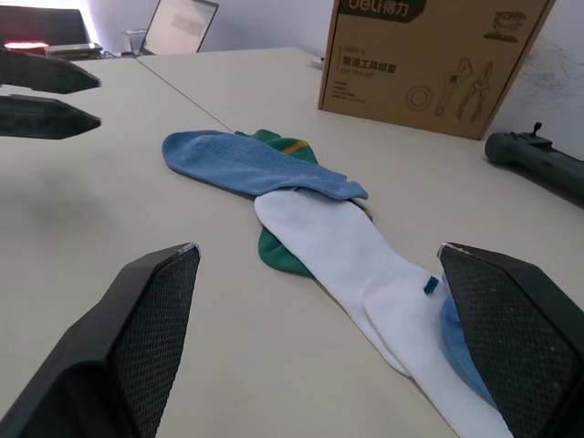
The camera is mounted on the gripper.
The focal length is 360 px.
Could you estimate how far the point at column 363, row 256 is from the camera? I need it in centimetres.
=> 27.8 centimetres from the camera.
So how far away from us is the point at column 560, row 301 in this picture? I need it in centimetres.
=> Estimated at 6.5 centimetres.
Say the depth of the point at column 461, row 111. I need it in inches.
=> 20.8 inches or so.
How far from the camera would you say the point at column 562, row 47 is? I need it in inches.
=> Approximately 21.2 inches.
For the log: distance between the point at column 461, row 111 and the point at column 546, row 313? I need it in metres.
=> About 0.541 metres, straight-line.
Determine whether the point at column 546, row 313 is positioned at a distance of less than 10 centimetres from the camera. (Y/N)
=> Y.
